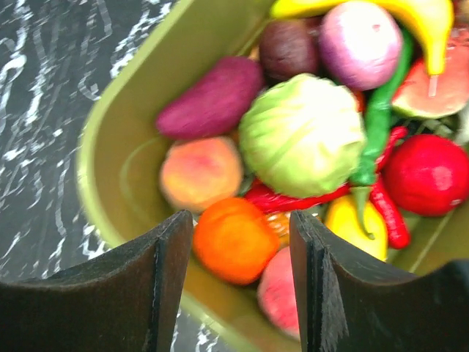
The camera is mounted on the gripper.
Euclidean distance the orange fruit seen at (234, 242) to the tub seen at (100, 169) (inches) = 4
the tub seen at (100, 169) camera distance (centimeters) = 20
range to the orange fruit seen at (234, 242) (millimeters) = 241
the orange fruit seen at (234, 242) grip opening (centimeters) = 7
